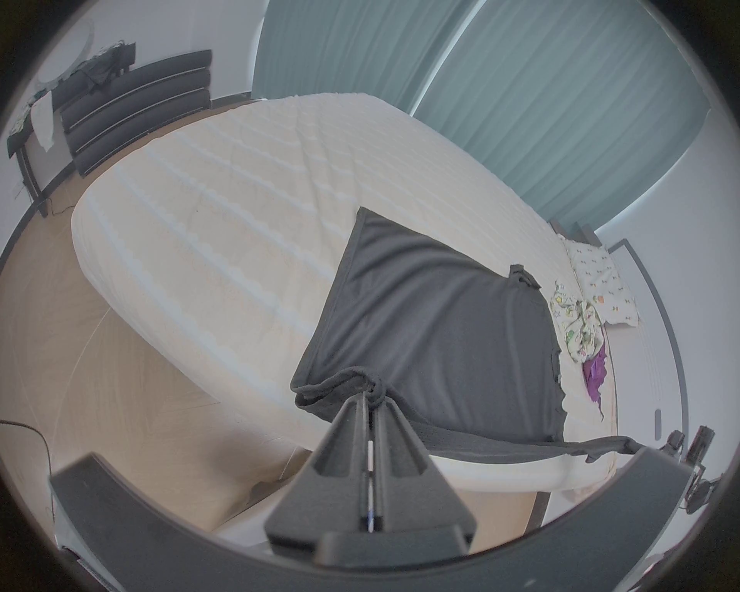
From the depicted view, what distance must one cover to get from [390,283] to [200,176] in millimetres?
371

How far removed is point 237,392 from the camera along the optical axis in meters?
0.172

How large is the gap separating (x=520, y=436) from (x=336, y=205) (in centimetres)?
51.9

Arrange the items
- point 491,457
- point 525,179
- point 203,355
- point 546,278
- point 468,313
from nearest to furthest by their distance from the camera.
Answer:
1. point 203,355
2. point 491,457
3. point 468,313
4. point 546,278
5. point 525,179

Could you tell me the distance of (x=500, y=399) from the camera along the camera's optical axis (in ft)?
0.885

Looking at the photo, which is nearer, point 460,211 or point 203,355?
point 203,355

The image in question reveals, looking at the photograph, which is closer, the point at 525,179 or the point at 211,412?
the point at 211,412

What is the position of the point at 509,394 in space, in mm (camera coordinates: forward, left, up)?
(282, -245, -171)

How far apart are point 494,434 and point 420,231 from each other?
0.379 metres

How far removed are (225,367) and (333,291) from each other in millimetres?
150

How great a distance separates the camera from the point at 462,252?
40.6 cm

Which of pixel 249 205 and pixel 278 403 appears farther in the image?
pixel 249 205

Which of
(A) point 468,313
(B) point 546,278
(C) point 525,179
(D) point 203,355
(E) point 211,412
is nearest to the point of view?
(D) point 203,355

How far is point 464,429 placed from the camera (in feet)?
0.741

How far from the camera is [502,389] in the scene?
28.0cm

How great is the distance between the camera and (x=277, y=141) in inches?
13.92

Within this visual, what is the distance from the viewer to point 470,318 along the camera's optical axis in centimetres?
32.0

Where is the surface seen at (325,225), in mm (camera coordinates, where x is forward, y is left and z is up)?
(295, 67, 109)

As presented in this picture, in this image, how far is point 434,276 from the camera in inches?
12.94

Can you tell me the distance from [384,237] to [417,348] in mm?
182

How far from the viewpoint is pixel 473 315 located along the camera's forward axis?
326 mm

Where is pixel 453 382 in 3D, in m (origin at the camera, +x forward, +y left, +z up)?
(0.250, -0.116, -0.118)

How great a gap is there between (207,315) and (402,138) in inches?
32.34
